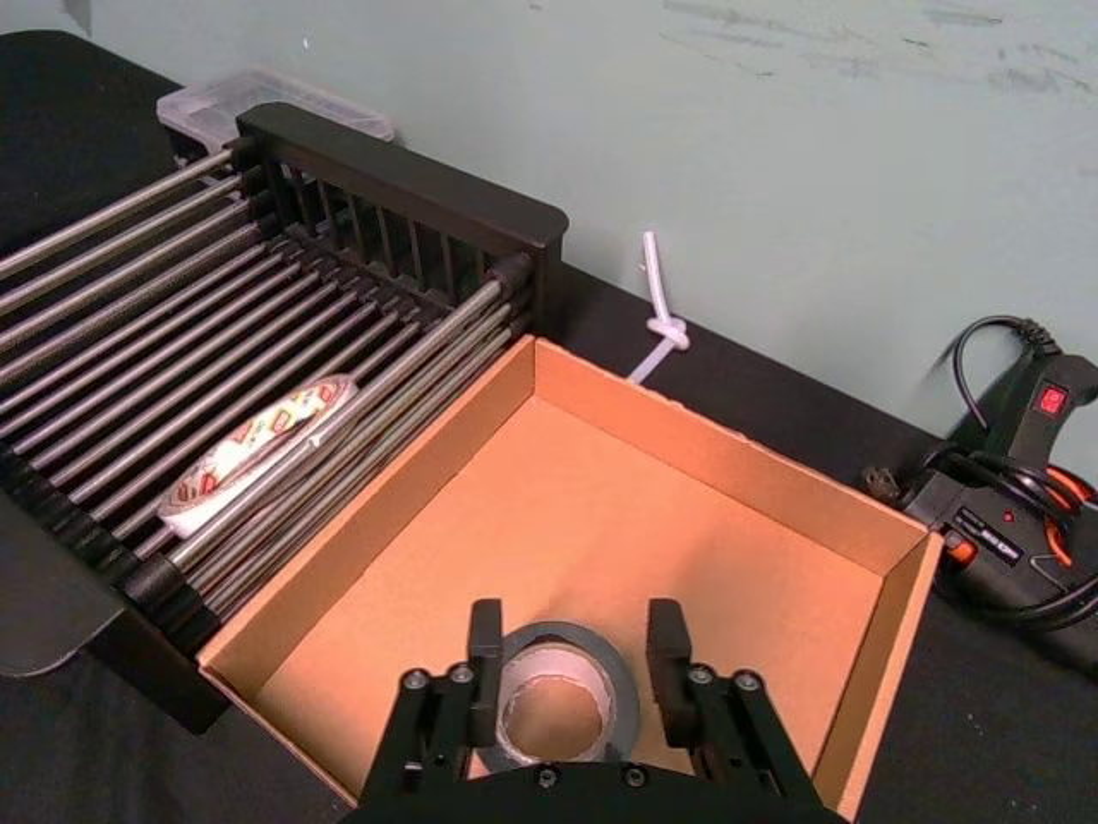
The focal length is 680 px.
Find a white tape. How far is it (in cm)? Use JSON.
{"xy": [237, 459], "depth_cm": 30.5}
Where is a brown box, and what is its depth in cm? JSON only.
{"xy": [567, 493], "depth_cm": 31.7}
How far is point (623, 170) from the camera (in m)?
0.37
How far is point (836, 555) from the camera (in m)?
0.30
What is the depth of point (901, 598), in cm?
25.3
